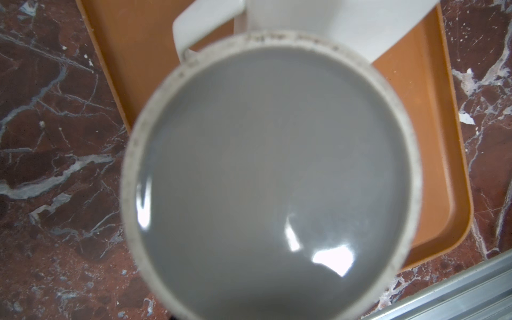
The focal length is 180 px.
For the orange tray seen at (128,27) to end up at the white mug seen at (367,24), does it shift right or left?
(A) left
(B) right
B
moving the gripper 7.7 in forward: do the fingertips end up short of the orange tray seen at (128,27)?
(A) Yes
(B) No
B
Hey, if I want the gripper to line up with the orange tray seen at (128,27), should it head down or up in the picture?
(A) up
(B) down
A
Relative to where the orange tray seen at (128,27) is, is the white mug seen at (367,24) closer to the lens or farther from it?
(A) farther
(B) closer
B
